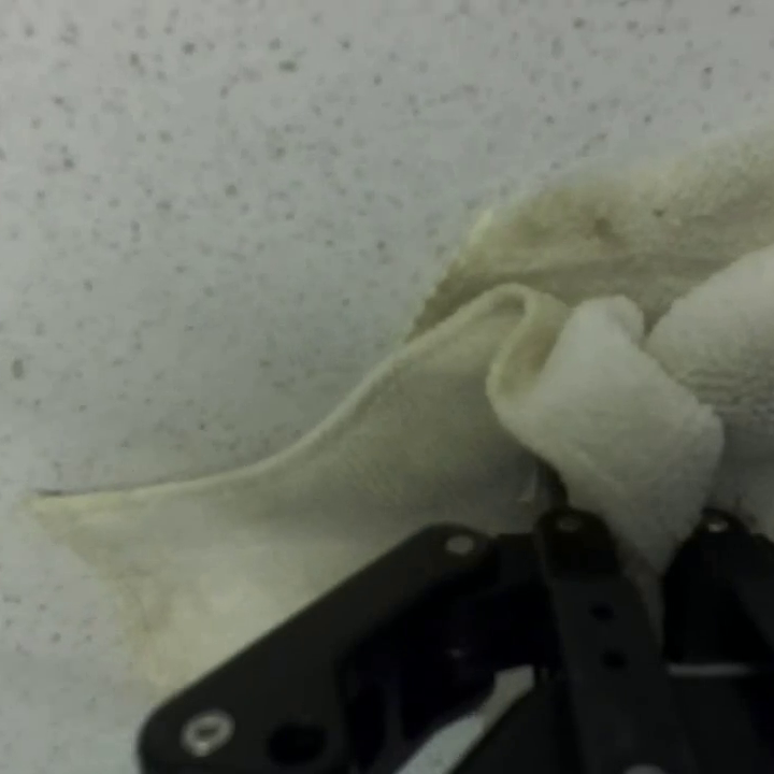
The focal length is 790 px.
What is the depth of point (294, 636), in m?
0.099
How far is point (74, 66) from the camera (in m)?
0.133
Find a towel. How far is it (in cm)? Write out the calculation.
Pixel: (697, 318)
Opposite edges: (545, 186), (662, 562)
Apparent size = √((662 − 545)² + (562 − 186)²) = 394 px
Actual size ≈ 7.1 cm
Distance from the camera = focal length × actual size ÷ apparent size = 790 × 7.1 ÷ 394 = 14.2 cm
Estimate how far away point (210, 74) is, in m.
0.135
